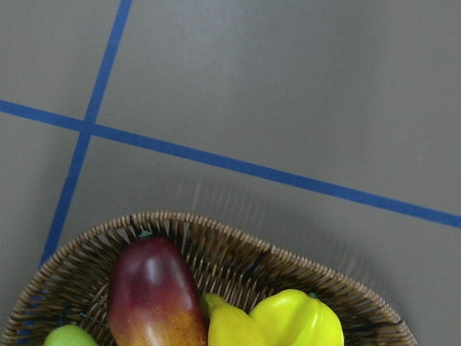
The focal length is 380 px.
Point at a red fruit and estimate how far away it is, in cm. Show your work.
Pixel: (154, 308)
Edges: (109, 291), (197, 291)
Size in pixels = 197 - 109 = 88 px
Actual size ~ 6.1 cm
Depth = focal length * actual size / size in pixels = 380 * 6.1 / 88 = 26.3 cm
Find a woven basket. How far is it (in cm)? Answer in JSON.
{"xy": [233, 264], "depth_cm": 29.8}
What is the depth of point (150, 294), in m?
0.253
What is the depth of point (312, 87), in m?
0.331
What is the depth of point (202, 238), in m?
0.289
